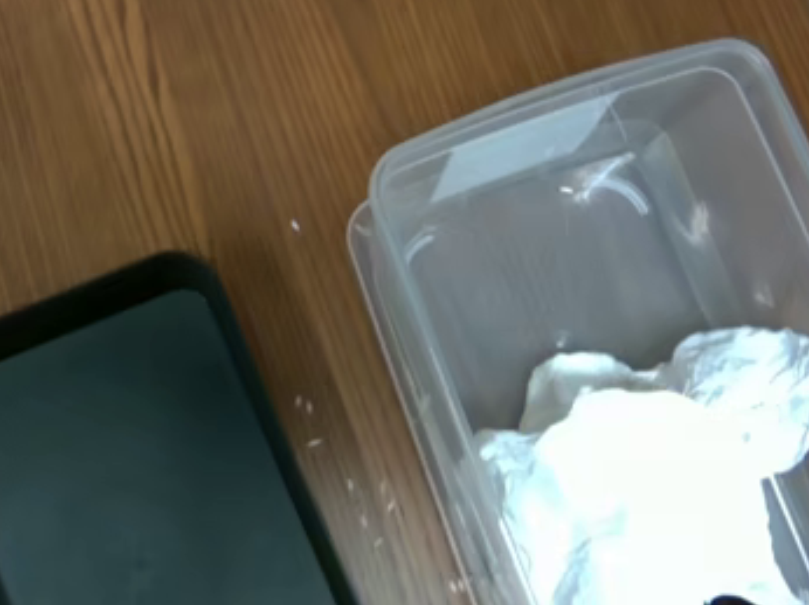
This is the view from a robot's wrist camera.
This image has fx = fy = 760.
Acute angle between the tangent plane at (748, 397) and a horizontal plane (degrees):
9
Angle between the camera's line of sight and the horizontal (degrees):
75
